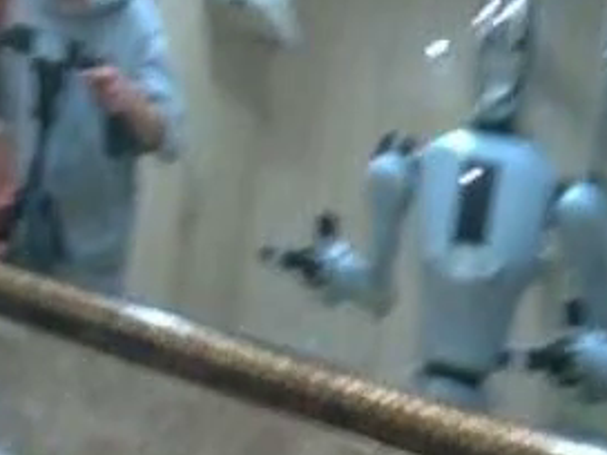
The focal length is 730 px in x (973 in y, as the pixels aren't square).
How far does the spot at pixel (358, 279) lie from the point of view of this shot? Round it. 140 centimeters
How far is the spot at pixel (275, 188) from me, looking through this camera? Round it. 259 centimeters
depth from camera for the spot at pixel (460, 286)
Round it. 131 centimeters
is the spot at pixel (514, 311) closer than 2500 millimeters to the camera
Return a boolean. true
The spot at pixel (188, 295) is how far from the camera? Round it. 231 centimeters
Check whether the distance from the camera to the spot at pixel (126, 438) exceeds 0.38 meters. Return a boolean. true
